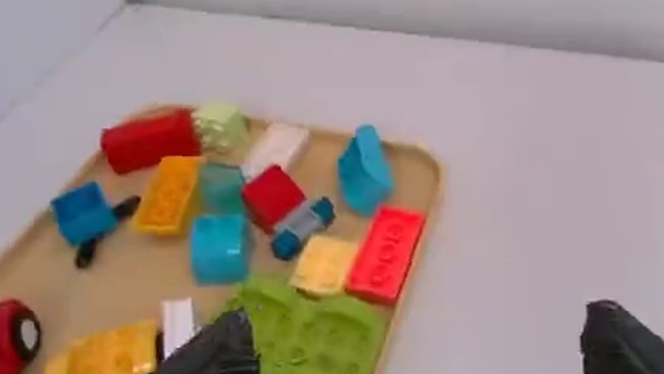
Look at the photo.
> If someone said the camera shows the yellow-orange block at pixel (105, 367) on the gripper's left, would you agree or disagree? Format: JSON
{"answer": "agree"}
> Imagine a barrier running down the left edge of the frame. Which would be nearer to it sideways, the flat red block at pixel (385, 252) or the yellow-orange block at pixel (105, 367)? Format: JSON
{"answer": "the yellow-orange block"}
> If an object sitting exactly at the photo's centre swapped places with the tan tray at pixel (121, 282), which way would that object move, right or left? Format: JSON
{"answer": "left"}
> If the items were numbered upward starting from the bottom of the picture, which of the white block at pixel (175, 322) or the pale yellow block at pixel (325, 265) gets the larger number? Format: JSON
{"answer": "the pale yellow block"}
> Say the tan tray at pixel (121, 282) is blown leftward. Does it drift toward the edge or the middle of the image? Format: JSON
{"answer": "the edge"}
